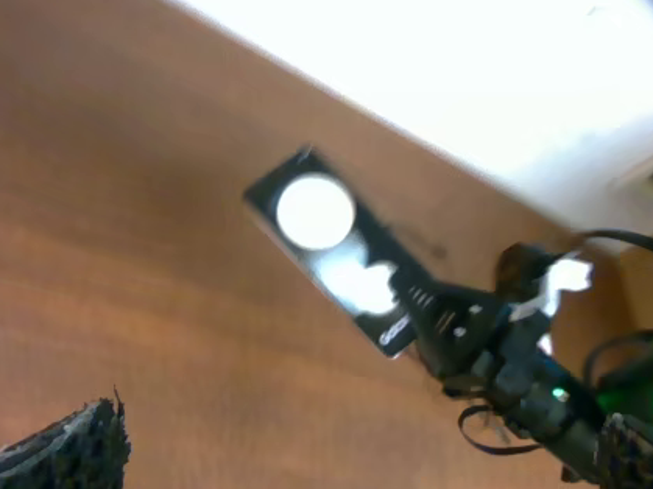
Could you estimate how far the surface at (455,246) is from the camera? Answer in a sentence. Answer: The surface at (455,246) lies at roughly 81.6 cm from the camera.
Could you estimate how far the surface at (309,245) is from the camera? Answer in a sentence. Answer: The surface at (309,245) lies at roughly 37.6 cm from the camera.
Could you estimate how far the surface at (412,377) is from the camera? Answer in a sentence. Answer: The surface at (412,377) lies at roughly 63.5 cm from the camera.
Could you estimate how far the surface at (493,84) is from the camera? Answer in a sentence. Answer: The surface at (493,84) lies at roughly 81.0 cm from the camera.
